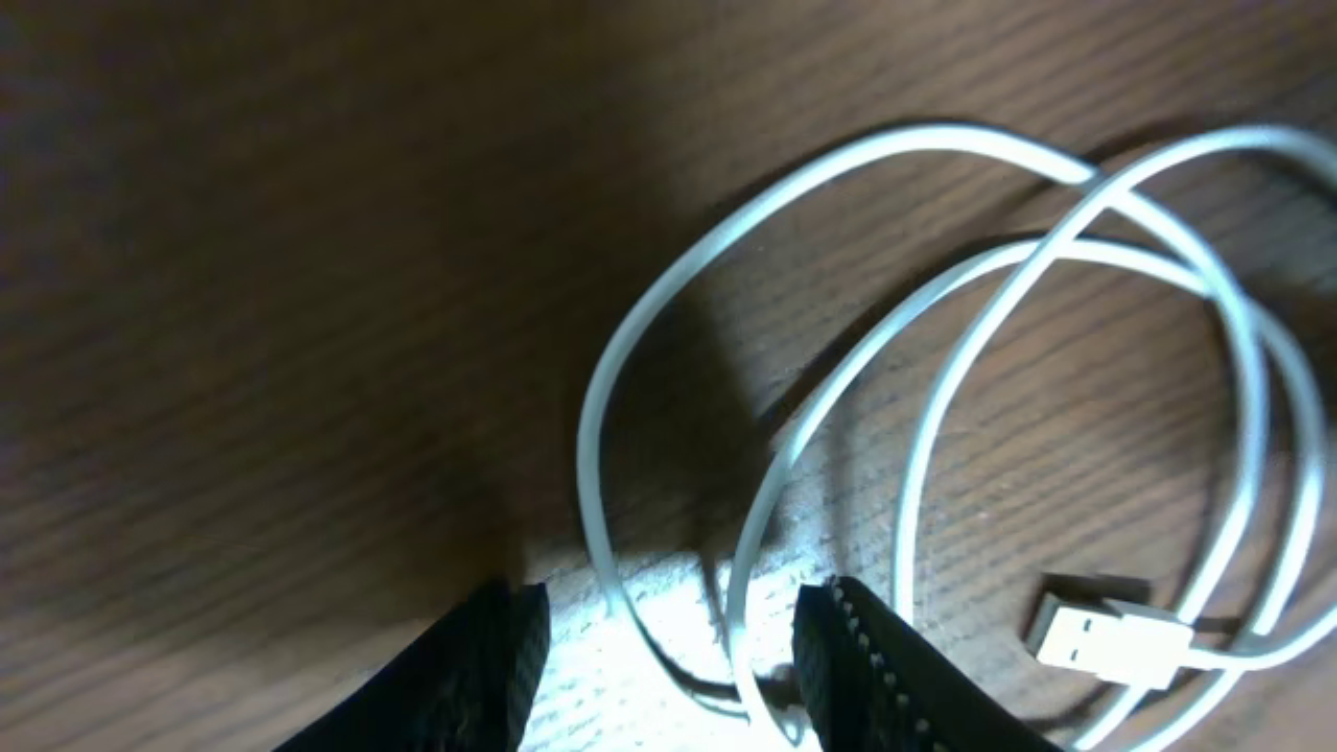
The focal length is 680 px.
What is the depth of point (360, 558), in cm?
9.5
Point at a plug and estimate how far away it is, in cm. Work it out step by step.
Position in the image: (1120, 640)
Opposite edges: (1032, 625), (1186, 655)
Apparent size = sqrt((1186 - 1032)^2 + (655 - 625)^2) = 157 px
True size: about 2.8 cm
Distance = focal length * true size / apparent size = 680 * 2.8 / 157 = 12.1 cm
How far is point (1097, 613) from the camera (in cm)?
11.8
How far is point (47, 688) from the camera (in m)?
0.091
